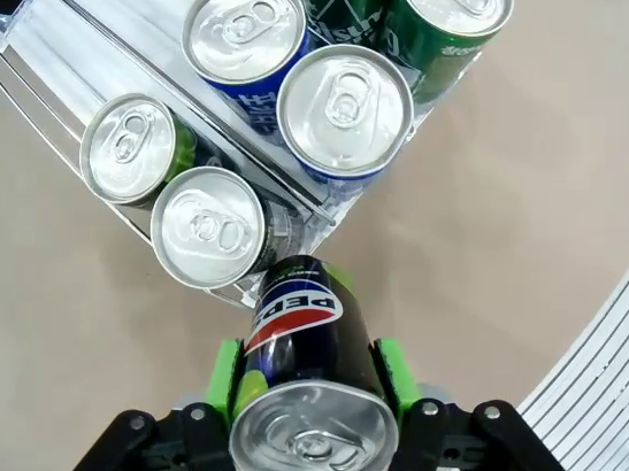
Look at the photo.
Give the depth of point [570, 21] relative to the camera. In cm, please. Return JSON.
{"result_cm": 27.9}
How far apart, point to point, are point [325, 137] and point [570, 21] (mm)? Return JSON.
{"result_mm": 297}
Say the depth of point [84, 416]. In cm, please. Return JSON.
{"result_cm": 31.2}
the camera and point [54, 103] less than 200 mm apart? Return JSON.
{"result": false}
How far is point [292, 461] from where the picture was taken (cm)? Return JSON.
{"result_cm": 10.8}
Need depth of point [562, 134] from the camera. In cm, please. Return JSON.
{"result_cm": 28.6}
